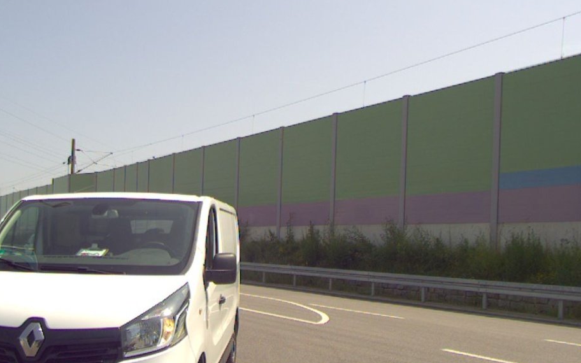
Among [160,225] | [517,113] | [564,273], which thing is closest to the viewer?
[160,225]

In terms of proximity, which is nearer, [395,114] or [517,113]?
[517,113]

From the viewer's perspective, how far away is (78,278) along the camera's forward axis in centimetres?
432

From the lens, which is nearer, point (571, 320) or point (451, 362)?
point (451, 362)

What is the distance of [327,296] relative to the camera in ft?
56.9

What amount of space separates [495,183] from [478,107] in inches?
98.6

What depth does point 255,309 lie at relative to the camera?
13162mm

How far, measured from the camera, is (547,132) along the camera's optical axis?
66.4 feet

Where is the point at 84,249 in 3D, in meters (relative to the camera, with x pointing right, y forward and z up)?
(-2.00, 5.85, -0.63)

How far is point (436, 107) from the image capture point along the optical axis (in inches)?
926

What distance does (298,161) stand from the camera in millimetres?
29216

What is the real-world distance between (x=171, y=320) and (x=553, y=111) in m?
18.1

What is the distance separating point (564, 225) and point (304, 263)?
8.22 meters

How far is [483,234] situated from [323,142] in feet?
28.4

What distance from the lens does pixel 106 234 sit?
6372 mm

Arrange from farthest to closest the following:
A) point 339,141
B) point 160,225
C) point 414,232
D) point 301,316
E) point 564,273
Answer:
1. point 339,141
2. point 414,232
3. point 564,273
4. point 301,316
5. point 160,225

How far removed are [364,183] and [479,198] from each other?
17.1ft

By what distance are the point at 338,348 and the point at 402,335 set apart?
1.81 m

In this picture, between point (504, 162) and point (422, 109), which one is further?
point (422, 109)

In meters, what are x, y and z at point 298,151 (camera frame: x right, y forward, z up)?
(0.27, 29.28, 1.28)

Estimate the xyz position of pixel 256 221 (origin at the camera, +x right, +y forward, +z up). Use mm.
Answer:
(-1760, 31534, -1910)

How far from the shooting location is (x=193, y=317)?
4.19 m

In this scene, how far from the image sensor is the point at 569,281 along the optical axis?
17.6 meters
